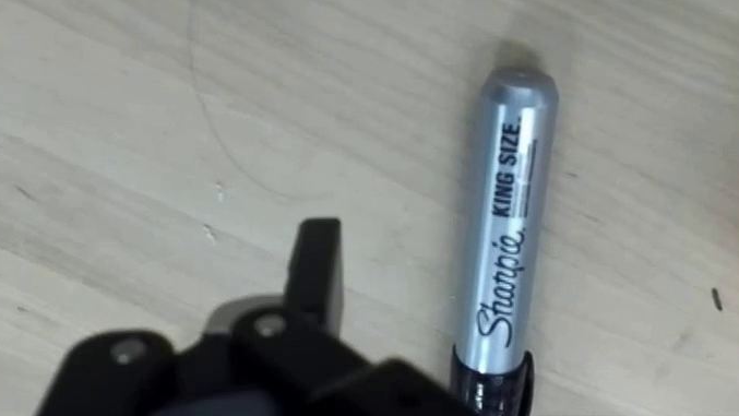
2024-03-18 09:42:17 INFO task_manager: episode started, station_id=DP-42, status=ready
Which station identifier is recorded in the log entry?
The recorded station identifier is DP-42.
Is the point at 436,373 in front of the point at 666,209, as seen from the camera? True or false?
False.
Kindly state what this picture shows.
The picture shows a silver and black Sharpie marker lying on a light wooden surface near a black robotic gripper.
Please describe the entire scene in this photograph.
A silver Sharpie King Size marker with a black cap lies on a pale, wood-grained surface. Black gripper parts, slightly out of focus, extend into view from the bottom edge. A thin curved line and a few small specks and dark marks are also visible on the surface.
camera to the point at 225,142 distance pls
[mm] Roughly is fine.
243 mm.
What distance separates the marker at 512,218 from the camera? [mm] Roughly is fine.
218 mm.
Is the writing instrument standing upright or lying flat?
Lying flat.
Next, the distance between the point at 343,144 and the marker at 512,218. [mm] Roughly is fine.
55 mm.
